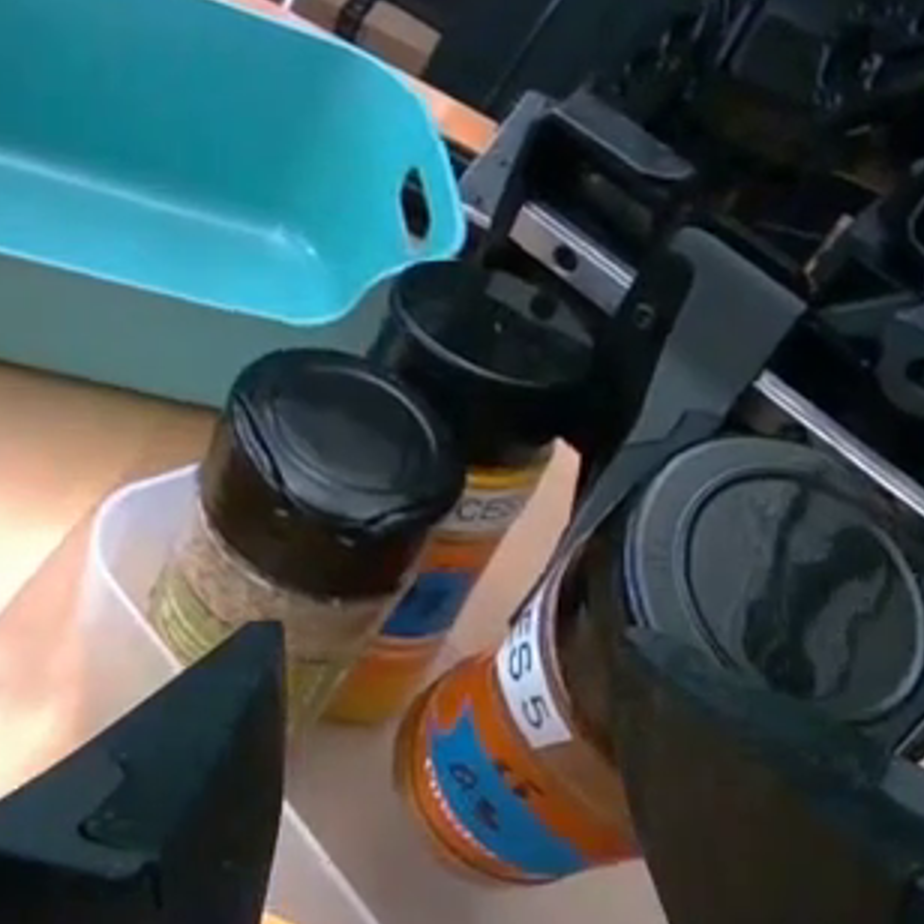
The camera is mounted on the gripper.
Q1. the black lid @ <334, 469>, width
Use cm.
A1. 4.1 cm wide.

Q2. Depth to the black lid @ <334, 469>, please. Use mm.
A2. About 161 mm.

